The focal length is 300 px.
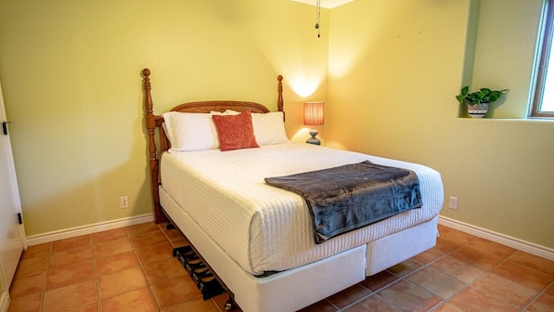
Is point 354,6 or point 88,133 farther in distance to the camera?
point 354,6

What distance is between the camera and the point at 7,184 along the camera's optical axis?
233 cm

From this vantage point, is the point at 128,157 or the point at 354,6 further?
the point at 354,6

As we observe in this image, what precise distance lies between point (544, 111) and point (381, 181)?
183 centimetres

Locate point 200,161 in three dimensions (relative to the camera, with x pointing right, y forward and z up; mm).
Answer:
(-635, 2532, -43)

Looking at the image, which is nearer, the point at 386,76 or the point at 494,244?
the point at 494,244

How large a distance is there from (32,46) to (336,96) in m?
3.33

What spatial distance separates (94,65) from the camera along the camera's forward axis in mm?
2748

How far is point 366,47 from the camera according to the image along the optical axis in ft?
12.2

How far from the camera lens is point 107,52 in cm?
279

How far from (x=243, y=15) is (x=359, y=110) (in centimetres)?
181

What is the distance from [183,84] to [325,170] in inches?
75.0

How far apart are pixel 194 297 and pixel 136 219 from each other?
152 cm

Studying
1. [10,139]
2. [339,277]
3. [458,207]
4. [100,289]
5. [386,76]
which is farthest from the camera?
[386,76]

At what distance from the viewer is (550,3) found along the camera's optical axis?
2489mm

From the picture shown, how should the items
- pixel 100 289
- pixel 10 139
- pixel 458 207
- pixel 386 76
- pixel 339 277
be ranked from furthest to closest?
1. pixel 386 76
2. pixel 458 207
3. pixel 10 139
4. pixel 100 289
5. pixel 339 277

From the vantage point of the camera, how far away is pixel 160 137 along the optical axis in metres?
3.13

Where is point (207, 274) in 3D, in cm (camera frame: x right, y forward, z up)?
(-49, 215, -84)

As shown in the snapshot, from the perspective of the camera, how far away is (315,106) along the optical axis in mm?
3939

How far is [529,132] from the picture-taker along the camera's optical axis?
247 cm

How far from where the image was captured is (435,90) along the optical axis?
10.1 ft

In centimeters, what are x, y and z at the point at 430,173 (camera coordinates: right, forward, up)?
(109, 218, -12)

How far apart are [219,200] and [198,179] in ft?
1.30
